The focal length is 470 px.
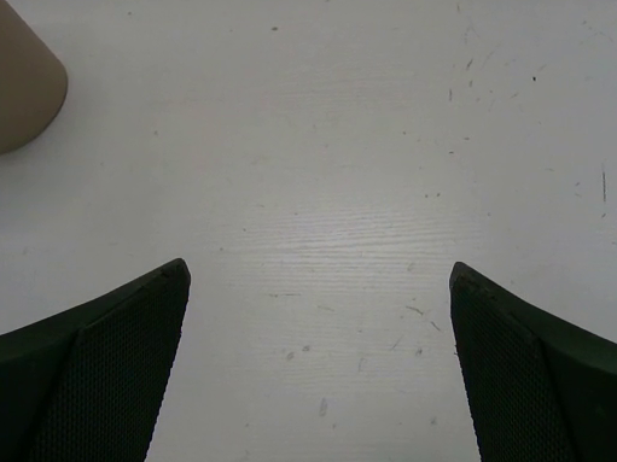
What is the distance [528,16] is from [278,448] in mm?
504

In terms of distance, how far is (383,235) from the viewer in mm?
446

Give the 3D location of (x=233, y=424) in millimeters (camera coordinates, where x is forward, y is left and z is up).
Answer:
(417, 65, -168)

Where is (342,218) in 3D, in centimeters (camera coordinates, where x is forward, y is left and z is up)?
(46.1, -3.3, 1.2)

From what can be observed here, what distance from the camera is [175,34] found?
1.944 feet

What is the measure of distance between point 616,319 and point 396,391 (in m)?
0.193

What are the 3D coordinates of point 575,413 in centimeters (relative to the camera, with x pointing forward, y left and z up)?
(6.8, -4.0, -2.7)

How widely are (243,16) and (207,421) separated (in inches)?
18.11

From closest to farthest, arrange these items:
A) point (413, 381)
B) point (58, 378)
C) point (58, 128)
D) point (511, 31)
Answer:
1. point (58, 378)
2. point (413, 381)
3. point (511, 31)
4. point (58, 128)

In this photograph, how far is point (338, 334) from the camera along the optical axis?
1.389 feet

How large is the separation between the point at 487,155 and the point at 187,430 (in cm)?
37.6

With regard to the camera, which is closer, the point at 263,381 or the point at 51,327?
the point at 51,327

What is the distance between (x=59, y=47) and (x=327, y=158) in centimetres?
40.7

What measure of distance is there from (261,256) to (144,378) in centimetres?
34.6

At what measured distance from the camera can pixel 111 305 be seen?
0.107 meters

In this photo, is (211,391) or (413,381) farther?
(211,391)

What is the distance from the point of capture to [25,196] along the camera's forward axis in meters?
0.552

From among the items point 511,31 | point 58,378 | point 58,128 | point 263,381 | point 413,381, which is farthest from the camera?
point 58,128

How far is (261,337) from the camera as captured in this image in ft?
1.437

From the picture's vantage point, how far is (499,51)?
488mm

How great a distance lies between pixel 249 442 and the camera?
409 mm

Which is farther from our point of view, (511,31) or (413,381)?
(511,31)

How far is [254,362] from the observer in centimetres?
43.1
